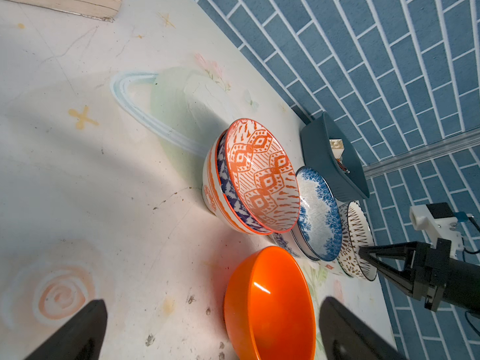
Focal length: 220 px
Operator question: how far should I jog the arm left/right and up/down to center on the plain orange bowl at <268, 305>?
right by 6.6 cm, down by 15.4 cm
How far from the camera would you say the orange-white patterned bowl at <259, 164> is?
28.0 cm
How distant is the blue flowered bowl at <318, 220> from the gripper fingertips?
27.7 cm
how far forward must the claw go to be level with the plain orange bowl at <268, 305>
10.3 cm
left or right of the jaws: the orange-white patterned bowl at <259, 164>
right
